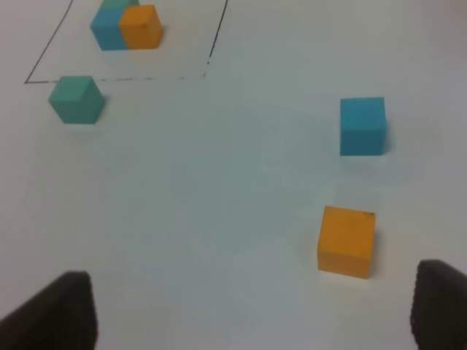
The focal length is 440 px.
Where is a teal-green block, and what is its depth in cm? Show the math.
Position in the image: (76, 100)
Edges: (49, 99), (103, 99)
Size in the image = 103 - 49 = 54 px
Actual size ≈ 6.4 cm
Depth = focal length * actual size / size in the image = 440 * 6.4 / 54 = 52.1 cm
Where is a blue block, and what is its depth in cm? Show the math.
Position in the image: (363, 127)
Edges: (363, 98), (363, 154)
Size in the image = 154 - 98 = 56 px
Actual size ≈ 5.4 cm
Depth = focal length * actual size / size in the image = 440 * 5.4 / 56 = 42.4 cm
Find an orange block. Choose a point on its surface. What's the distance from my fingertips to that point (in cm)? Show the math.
Where the fingertips would meet: pixel (249, 290), depth ≈ 12.0 cm
Orange block: pixel (347, 230), depth ≈ 35.0 cm
Forward = object depth - fingertip depth = 35.0 - 12.0 = 23.0 cm
Right of the fingertips ≈ 8.7 cm
Down from the fingertips ≈ 1.1 cm
Straight-line distance = sqrt(forward^2 + right^2 + down^2) = sqrt(23.0^2 + 8.7^2 + 1.1^2) = 24.6 cm
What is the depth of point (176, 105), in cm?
53.3
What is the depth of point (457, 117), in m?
0.45
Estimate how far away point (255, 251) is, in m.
0.39
